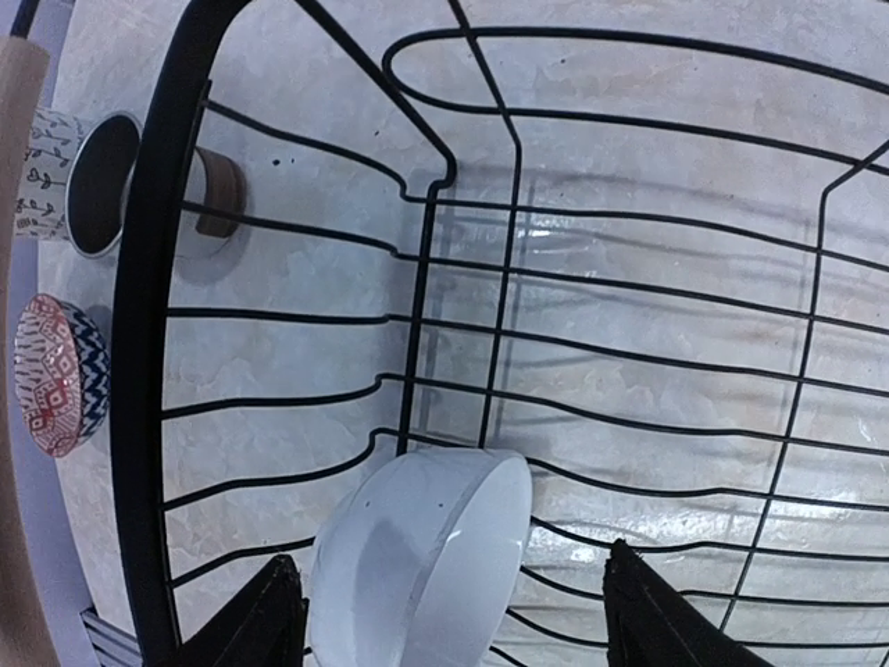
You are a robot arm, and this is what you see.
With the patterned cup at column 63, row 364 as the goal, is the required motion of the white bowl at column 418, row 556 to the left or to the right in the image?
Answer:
left
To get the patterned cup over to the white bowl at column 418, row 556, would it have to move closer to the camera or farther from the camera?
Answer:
closer
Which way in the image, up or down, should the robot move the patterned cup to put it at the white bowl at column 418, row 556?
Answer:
down
